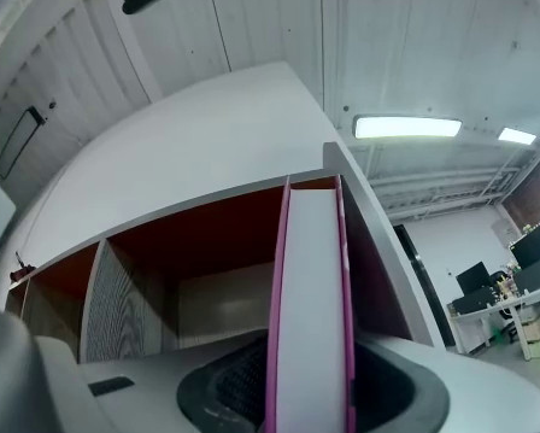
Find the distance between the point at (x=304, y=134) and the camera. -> It's about 0.446m away.
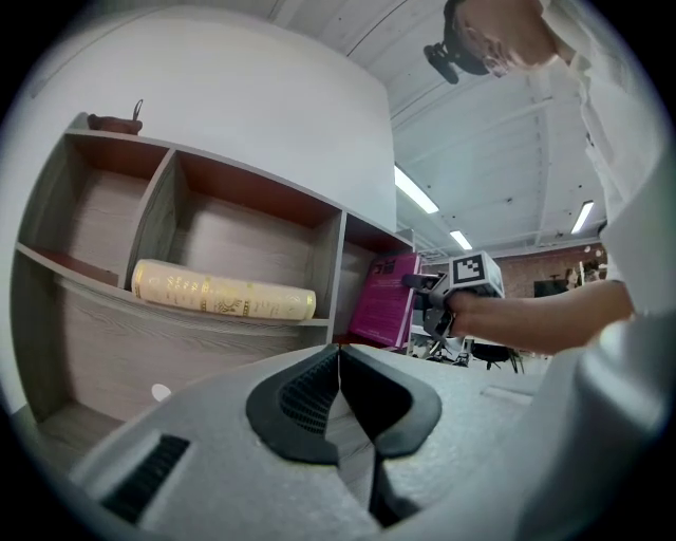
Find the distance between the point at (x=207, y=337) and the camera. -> It's about 0.243m away.
